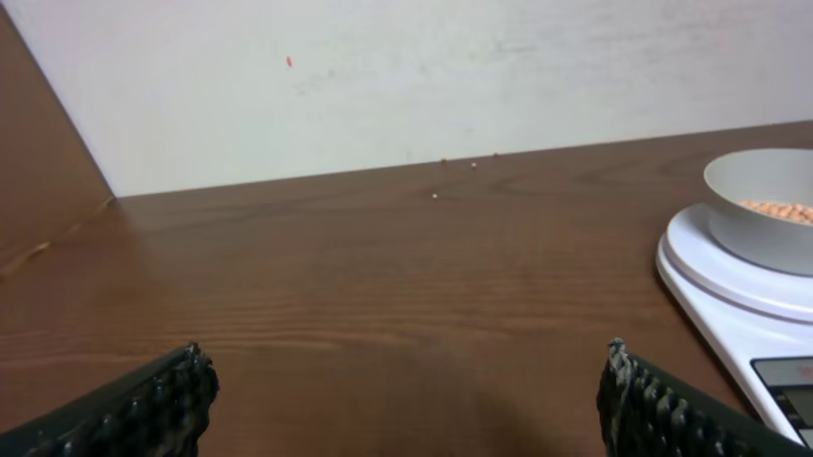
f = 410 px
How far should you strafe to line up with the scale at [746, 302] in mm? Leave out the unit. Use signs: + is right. 217
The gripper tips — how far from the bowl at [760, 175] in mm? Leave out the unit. 374
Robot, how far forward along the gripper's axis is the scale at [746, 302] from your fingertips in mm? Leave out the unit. 145
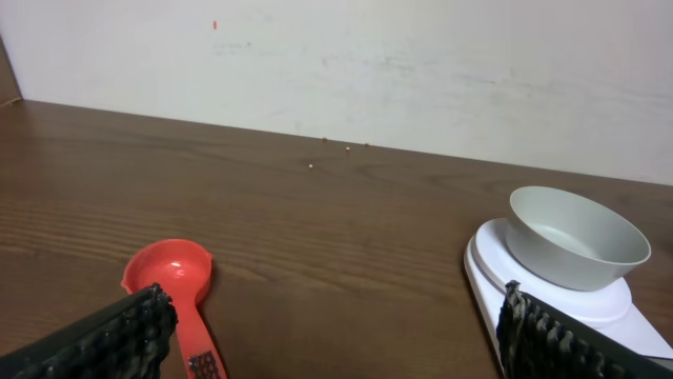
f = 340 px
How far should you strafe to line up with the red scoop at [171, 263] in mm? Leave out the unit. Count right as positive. -145
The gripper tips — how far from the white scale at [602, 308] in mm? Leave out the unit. 299
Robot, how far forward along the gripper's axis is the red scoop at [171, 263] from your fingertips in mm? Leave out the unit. 167
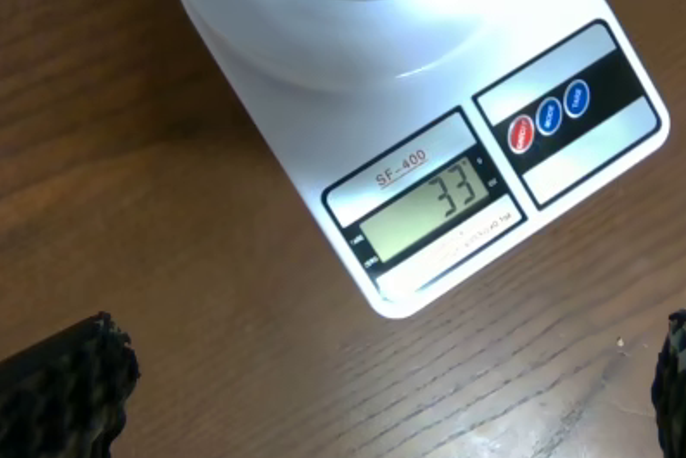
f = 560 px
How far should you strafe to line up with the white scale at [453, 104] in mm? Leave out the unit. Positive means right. 23
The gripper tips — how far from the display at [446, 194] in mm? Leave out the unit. 135
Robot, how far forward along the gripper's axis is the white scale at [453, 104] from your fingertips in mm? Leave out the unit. 144
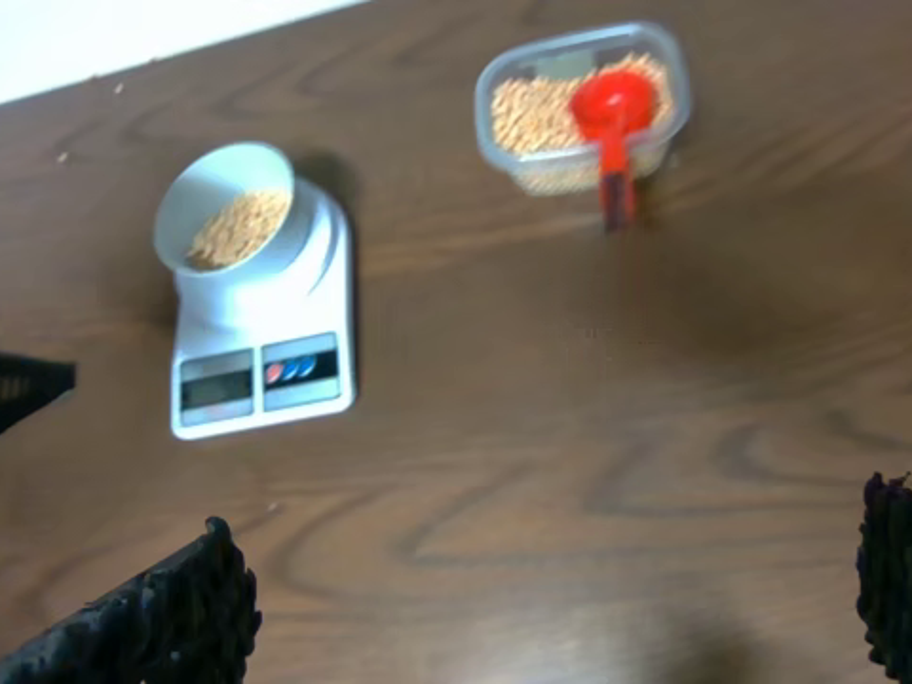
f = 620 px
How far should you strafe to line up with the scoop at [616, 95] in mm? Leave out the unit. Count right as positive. 62
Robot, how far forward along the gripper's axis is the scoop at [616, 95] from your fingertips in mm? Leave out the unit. 439
